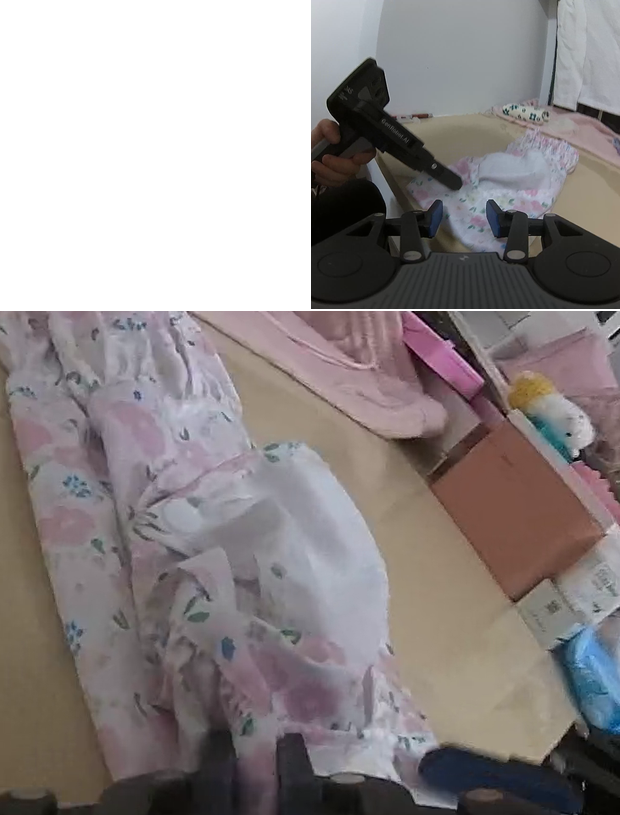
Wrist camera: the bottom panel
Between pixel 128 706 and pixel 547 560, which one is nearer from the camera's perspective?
pixel 128 706

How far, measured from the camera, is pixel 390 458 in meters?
0.702

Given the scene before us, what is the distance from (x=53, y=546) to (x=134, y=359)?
10.9cm

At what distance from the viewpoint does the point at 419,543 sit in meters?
0.535

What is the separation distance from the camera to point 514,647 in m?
0.545

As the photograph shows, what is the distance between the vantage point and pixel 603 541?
0.618 m

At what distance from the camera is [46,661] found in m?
0.159

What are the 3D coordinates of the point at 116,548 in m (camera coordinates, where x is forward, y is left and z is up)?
(0.188, 0.059, 0.005)

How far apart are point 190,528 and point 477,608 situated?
40.2cm

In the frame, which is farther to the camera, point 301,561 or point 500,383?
point 500,383

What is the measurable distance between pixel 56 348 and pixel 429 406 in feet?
2.046

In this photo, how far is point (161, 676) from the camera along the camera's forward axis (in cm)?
16.5

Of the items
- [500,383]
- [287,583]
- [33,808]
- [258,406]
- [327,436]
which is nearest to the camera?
[33,808]

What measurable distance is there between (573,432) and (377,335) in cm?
28.6

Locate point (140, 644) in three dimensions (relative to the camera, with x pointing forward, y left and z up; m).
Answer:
(0.170, 0.046, -0.022)

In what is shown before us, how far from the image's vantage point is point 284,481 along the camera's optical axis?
0.201 meters

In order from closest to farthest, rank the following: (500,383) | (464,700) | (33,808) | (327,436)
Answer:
(33,808)
(464,700)
(327,436)
(500,383)

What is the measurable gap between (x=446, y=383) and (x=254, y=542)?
71.8cm

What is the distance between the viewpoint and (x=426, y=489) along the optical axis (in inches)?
28.73

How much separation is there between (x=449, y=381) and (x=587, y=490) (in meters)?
0.263

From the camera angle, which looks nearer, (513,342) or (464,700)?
(464,700)

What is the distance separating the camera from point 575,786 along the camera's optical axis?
200mm

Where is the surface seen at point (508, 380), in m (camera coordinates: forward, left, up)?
(0.876, -0.292, 0.269)
